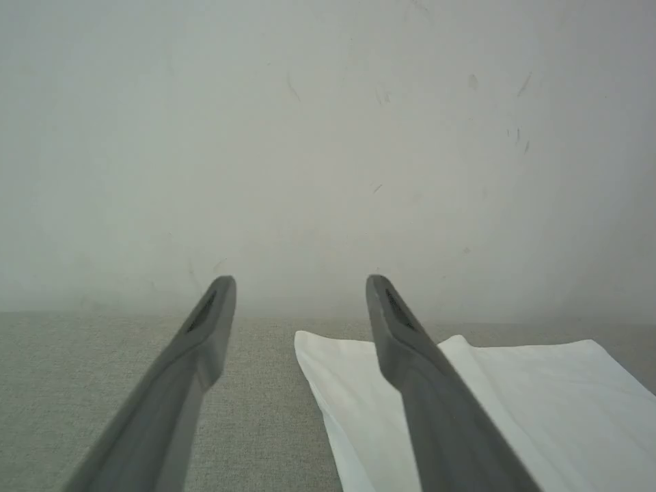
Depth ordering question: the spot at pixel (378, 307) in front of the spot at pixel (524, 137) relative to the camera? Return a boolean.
true
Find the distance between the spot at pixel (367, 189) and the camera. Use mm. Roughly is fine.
426 millimeters
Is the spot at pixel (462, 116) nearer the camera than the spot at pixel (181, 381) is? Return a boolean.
false
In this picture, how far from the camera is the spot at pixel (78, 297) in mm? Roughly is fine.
465 millimeters
